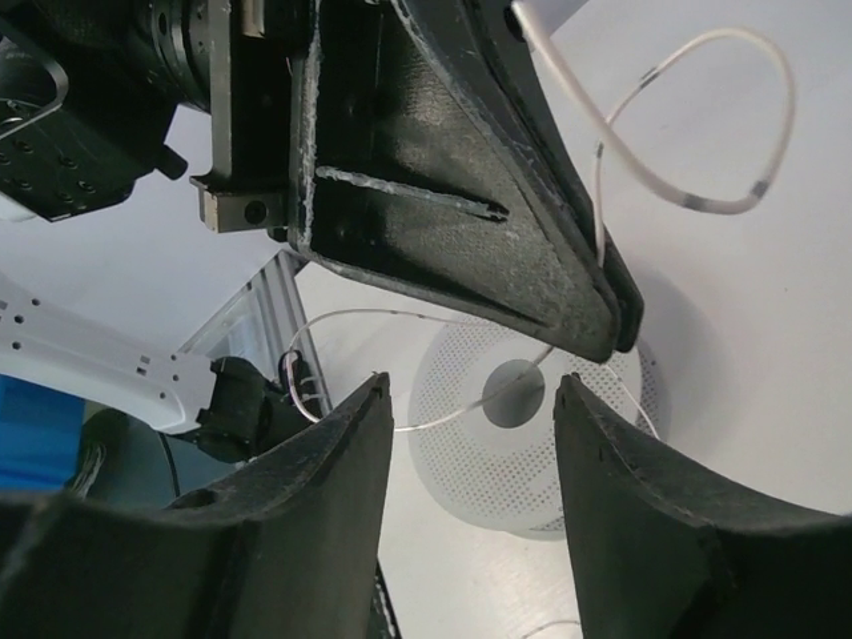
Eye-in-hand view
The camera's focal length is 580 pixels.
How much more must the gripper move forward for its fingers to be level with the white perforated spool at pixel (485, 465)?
99 mm
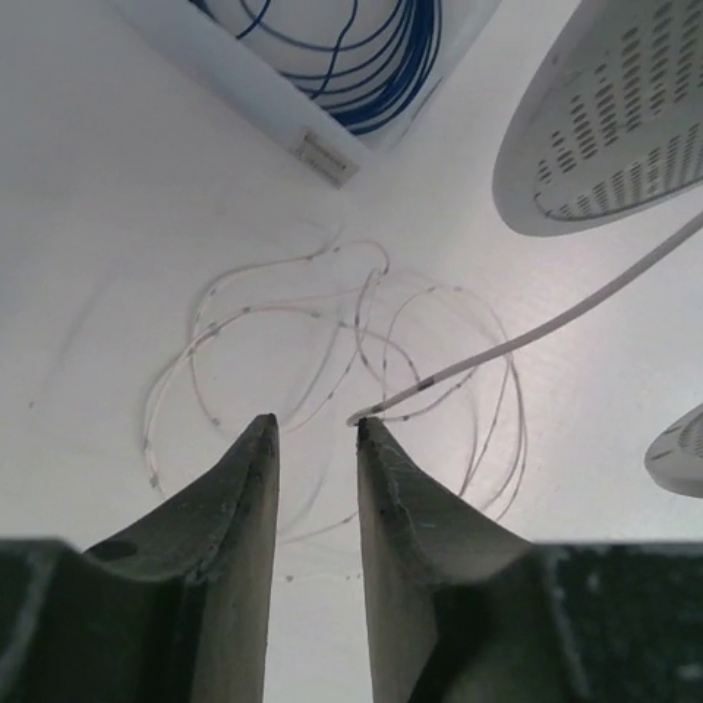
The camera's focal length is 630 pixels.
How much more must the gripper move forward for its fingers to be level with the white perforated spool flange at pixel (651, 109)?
23 mm
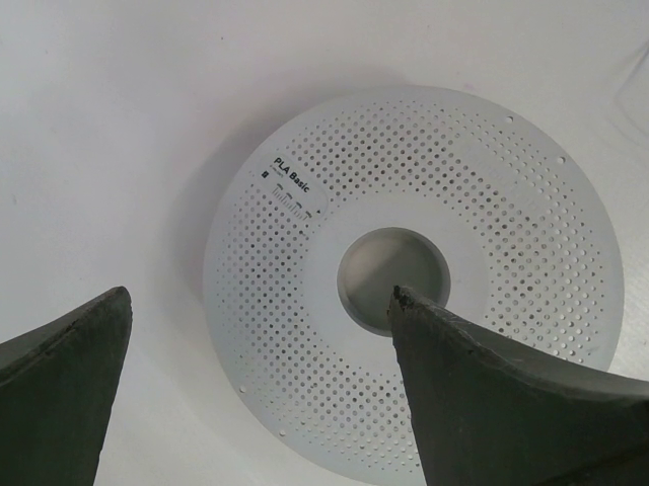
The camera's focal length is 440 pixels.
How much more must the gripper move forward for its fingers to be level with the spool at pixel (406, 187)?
77 mm
